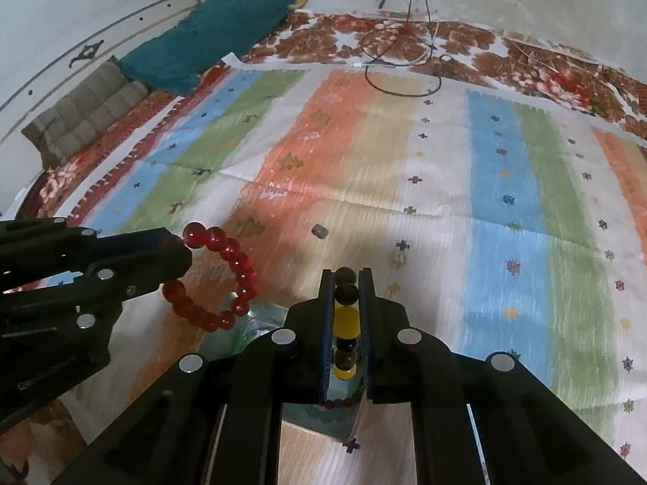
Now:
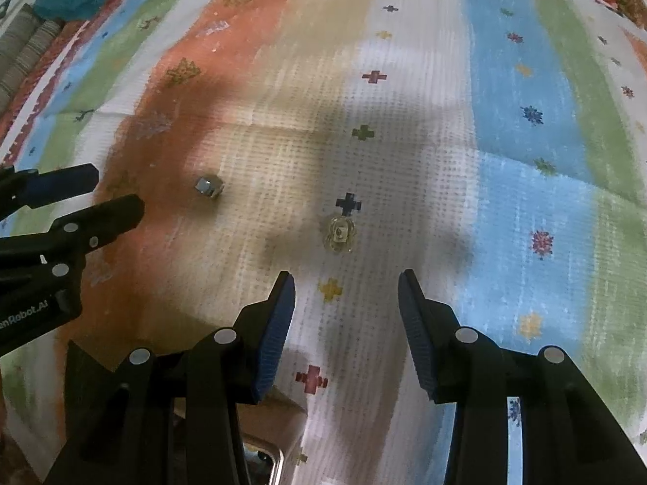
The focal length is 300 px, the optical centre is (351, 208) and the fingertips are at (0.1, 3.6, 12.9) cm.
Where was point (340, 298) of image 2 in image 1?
[398, 293]
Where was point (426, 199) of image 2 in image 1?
[445, 245]
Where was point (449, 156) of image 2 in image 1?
[457, 222]
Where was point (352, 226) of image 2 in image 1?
[405, 256]
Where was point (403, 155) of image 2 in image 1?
[432, 221]
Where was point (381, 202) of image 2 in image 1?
[420, 246]
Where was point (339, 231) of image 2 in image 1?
[398, 258]
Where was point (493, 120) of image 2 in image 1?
[483, 204]
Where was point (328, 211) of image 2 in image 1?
[391, 249]
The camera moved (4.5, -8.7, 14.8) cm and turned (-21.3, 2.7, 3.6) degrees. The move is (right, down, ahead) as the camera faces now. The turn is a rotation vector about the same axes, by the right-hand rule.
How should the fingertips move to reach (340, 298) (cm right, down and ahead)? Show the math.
Same point in image 1: (398, 293)
Lens distortion: small
Without the rotation = (398, 293) rotated by (21.3, -2.7, -3.6) degrees = (384, 177)
Shift in y = 177 - 298 = -121 px
Pixels from centre = 177 - 208 = -31 px
Depth = (focal length · move down - pixels from centre · move ahead) / shift = (300 · (-8.7) - (-31) · 14.8) / (-121) = (-2610 - (-458.8)) / (-121) = -2151.2 / (-121) = 17.8 cm
Right of the camera ≈ -0.7 cm
Down from the camera ≈ 5.5 cm
Offset = (right, down, depth) - fingertips = (-0.7, 5.5, 17.8) - (0.1, 3.6, 12.9) = (-0.8, 1.9, 4.9) cm
Would closing now pinch that exact spot? no
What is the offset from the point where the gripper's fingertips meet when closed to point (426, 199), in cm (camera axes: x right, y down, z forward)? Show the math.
Same point in image 1: (445, 245)
Lens distortion: small
Without the rotation = (445, 245) rotated by (21.3, -2.7, -3.6) degrees = (430, 126)
Shift in y = 126 - 199 = -73 px
Pixels from centre = 126 - 208 = -82 px
Depth = (focal length · move down - pixels from centre · move ahead) / shift = (300 · (-8.7) - (-82) · 14.8) / (-73) = (-2610 - (-1213.6)) / (-73) = -1396.4 / (-73) = 19.1 cm
Right of the camera = (x - centre x) · depth / focal length = (426 - 351) · 19.1 / 300 = 4.8 cm
Down from the camera = (y - centre y) · depth / focal length = (199 - 208) · 19.1 / 300 = -0.6 cm
Offset = (right, down, depth) - fingertips = (4.8, -0.6, 19.1) - (0.1, 3.6, 12.9) = (4.7, -4.2, 6.2) cm
Would closing now pinch that exact spot? no
